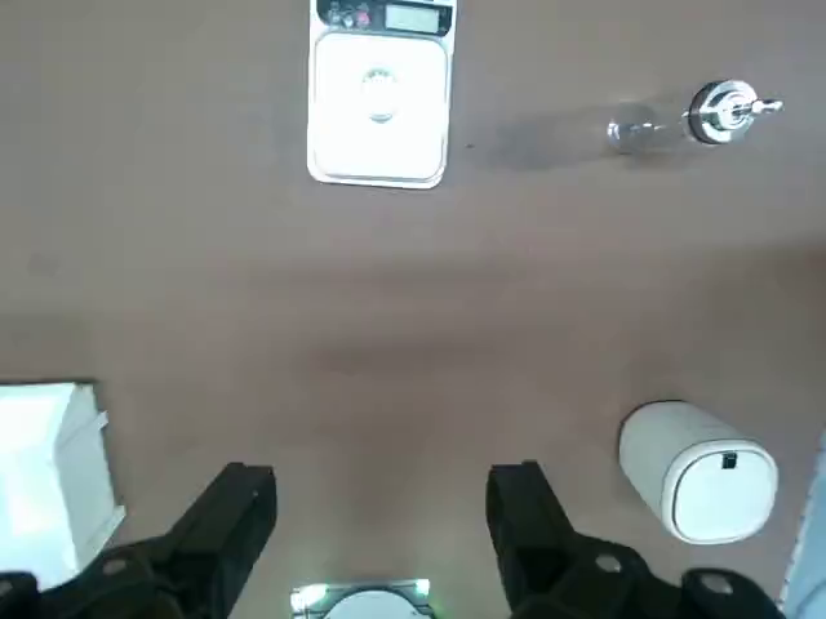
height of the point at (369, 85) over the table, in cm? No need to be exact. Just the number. 3
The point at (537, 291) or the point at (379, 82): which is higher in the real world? point at (379, 82)
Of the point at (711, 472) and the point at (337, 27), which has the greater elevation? point at (711, 472)
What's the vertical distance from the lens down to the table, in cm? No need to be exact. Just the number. 59
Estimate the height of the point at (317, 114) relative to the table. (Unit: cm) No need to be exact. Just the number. 3
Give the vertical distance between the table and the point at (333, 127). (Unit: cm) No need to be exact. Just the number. 3
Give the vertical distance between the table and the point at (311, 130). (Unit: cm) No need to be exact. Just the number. 2
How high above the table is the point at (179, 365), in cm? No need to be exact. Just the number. 0
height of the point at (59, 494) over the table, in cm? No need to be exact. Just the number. 10
